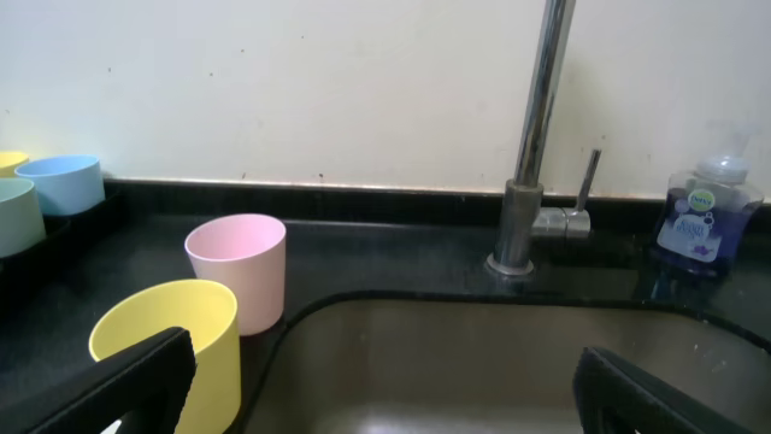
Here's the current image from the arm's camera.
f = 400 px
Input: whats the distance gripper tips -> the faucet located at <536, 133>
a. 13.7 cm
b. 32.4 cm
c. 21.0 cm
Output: b.
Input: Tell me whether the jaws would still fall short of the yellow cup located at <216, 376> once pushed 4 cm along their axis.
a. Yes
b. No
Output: a.
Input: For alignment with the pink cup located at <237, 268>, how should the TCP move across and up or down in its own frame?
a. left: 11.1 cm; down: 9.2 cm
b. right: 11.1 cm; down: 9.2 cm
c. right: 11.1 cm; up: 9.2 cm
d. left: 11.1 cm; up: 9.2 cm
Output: a.
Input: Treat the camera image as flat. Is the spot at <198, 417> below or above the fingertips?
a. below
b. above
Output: a.
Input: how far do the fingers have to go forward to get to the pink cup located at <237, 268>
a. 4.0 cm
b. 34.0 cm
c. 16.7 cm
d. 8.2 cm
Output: c.
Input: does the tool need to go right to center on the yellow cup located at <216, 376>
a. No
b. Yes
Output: a.
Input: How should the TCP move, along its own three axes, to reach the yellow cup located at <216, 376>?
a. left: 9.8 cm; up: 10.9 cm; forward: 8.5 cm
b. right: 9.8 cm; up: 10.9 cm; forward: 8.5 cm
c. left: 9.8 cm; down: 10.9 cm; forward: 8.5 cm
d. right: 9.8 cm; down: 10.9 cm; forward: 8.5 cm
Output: c.
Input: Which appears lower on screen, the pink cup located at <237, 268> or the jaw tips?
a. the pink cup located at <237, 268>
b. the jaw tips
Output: b.
